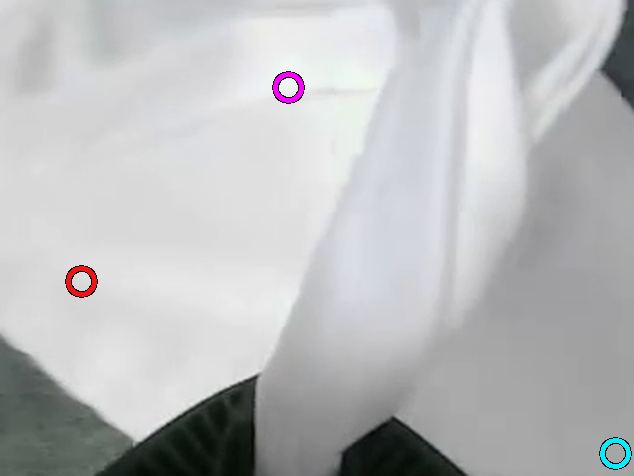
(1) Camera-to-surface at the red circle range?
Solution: 16.6 cm
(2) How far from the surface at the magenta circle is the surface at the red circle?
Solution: 5.8 cm
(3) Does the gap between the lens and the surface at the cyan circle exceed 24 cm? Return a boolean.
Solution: False
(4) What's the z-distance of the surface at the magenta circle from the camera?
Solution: 15.2 cm
